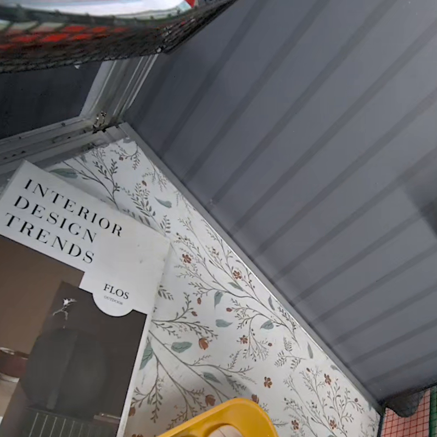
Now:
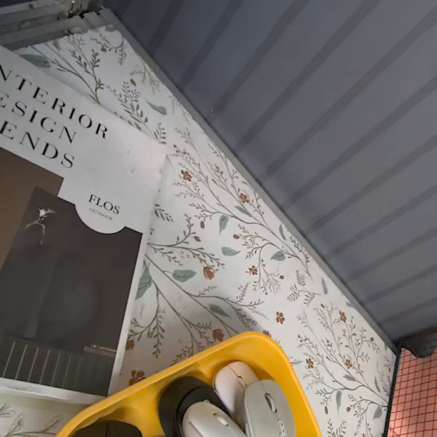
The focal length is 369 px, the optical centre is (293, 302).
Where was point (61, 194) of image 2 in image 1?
[81, 285]
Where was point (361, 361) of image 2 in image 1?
[345, 421]
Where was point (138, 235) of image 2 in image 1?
[143, 316]
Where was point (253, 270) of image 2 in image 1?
[244, 339]
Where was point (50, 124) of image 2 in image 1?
[76, 228]
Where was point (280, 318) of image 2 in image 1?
[267, 382]
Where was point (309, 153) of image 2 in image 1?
[294, 235]
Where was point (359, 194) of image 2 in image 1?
[339, 269]
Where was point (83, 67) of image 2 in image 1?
[103, 174]
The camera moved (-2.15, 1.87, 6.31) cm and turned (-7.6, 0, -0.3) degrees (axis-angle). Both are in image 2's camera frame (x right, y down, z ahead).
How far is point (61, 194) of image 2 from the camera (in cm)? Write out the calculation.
Same point in image 1: (81, 285)
Lens distortion: small, but non-square pixels can throw off triangulation
Estimated depth ≈ 31.8 cm
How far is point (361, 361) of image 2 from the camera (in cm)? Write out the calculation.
Same point in image 1: (345, 421)
Lens distortion: small, but non-square pixels can throw off triangulation
Estimated depth ≈ 61.5 cm
